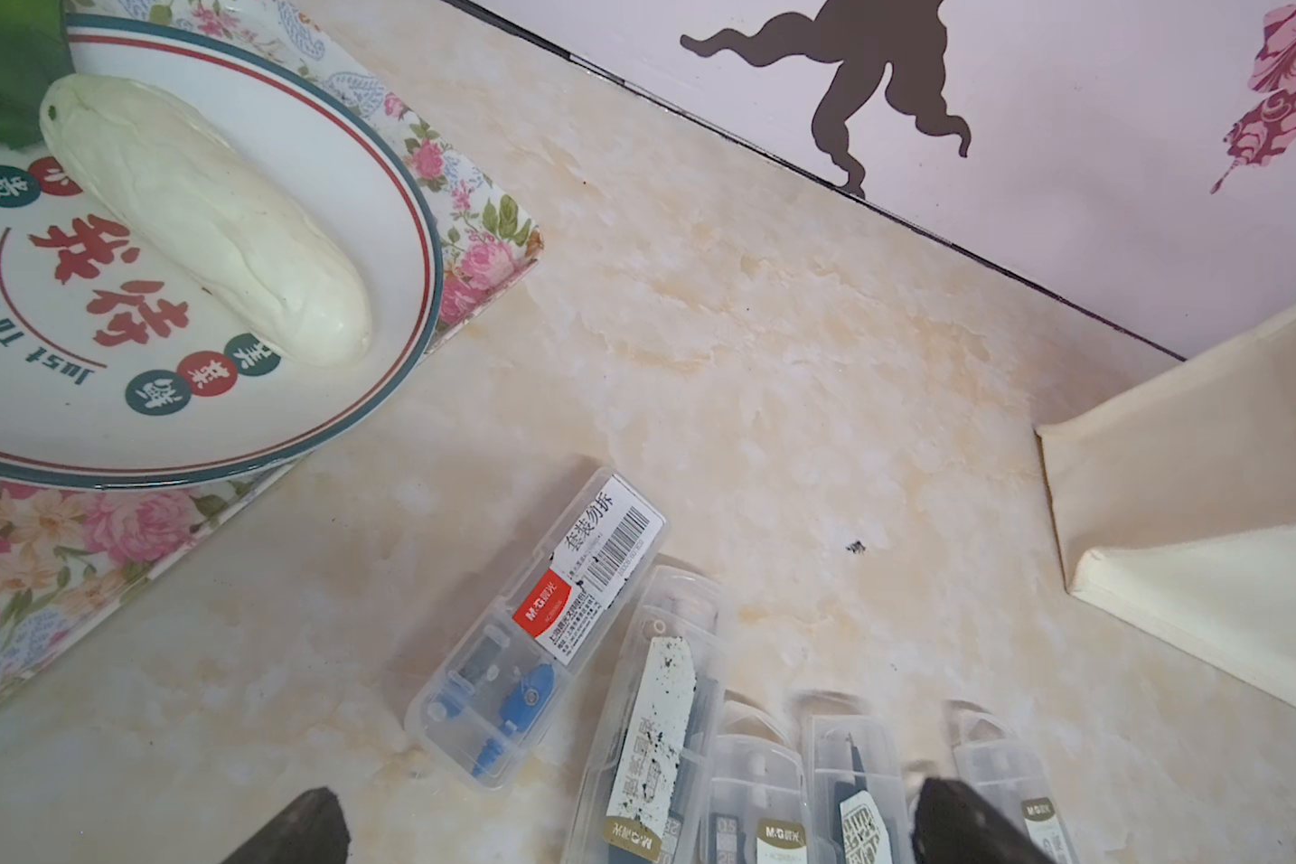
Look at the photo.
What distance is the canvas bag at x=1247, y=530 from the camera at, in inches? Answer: 11.8 in
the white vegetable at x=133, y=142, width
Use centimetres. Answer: 3.9 cm
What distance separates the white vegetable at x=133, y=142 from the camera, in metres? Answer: 0.197 m
